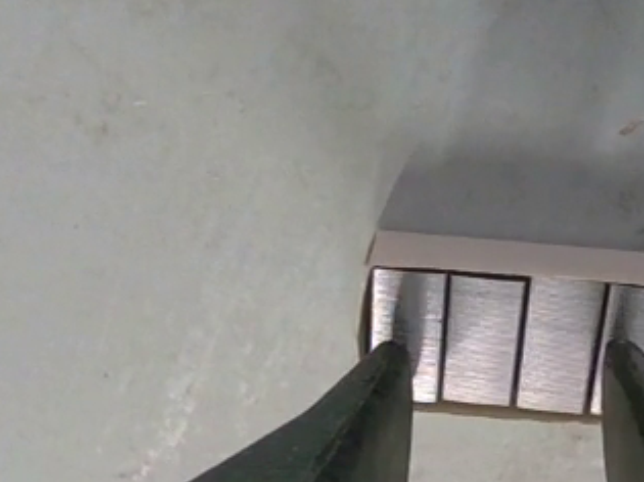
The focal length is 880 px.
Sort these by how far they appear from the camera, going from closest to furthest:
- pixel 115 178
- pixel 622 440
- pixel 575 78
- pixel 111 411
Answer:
pixel 622 440 → pixel 575 78 → pixel 115 178 → pixel 111 411

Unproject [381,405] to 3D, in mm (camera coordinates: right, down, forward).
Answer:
(8, 21, 114)

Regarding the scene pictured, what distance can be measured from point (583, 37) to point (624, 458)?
6.6cm

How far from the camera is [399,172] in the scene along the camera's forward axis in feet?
0.49

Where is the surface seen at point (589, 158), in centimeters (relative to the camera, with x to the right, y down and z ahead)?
(4.5, -1.4, 14.3)

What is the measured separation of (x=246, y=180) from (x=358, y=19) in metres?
0.03

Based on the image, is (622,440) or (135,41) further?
(135,41)

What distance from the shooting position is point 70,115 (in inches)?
6.09

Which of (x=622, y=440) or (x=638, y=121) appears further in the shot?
(x=638, y=121)

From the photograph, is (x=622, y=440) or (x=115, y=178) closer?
(x=622, y=440)

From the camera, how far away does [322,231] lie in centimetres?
15.7

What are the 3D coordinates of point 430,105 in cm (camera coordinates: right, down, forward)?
(1.8, -2.2, 14.4)

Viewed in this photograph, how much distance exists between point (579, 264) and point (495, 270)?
0.01 meters

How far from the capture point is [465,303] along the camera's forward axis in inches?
5.75

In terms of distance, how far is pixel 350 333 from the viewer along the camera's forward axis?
165mm

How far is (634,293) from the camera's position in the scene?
0.14m

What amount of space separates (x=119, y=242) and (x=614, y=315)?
0.285ft

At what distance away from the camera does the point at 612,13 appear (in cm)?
13.3

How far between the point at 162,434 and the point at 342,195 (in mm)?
64

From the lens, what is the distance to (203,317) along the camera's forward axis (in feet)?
0.55

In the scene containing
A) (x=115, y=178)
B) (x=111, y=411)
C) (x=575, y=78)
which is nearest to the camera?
(x=575, y=78)

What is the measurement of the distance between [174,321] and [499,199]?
0.210ft

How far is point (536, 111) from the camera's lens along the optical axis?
142 millimetres
